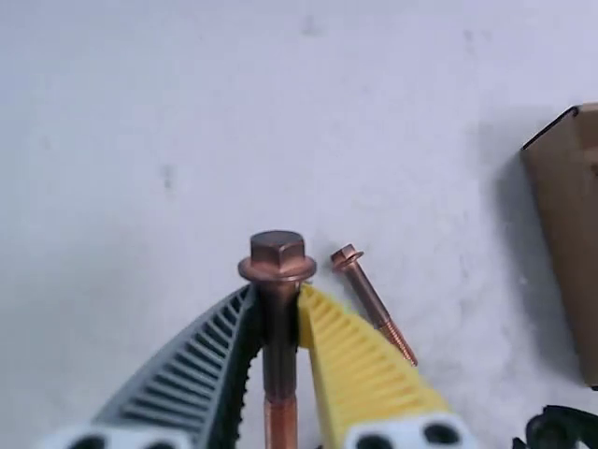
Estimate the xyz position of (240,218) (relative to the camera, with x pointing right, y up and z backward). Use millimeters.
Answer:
(-38, 5, -267)

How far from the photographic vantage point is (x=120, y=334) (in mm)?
243

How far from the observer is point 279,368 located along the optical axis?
0.130m

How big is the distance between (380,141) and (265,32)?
0.384ft

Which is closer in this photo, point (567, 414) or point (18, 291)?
point (567, 414)

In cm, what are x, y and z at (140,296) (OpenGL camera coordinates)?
(-9.4, -4.1, -24.9)

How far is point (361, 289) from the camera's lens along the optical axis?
0.815 ft

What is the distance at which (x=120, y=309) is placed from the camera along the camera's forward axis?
24.6 centimetres

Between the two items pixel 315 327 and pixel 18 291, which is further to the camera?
pixel 18 291

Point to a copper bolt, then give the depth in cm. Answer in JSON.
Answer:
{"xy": [278, 280], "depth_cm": 11.9}

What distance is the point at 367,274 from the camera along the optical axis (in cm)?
26.0

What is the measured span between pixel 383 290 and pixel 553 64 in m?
0.225

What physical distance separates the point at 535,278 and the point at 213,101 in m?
0.241

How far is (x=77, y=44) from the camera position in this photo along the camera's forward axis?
302mm

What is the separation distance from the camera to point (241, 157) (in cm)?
27.9

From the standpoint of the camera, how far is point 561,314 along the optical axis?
0.854 ft

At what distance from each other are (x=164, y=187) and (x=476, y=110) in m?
0.220

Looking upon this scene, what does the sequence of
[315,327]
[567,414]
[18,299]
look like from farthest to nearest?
1. [18,299]
2. [567,414]
3. [315,327]
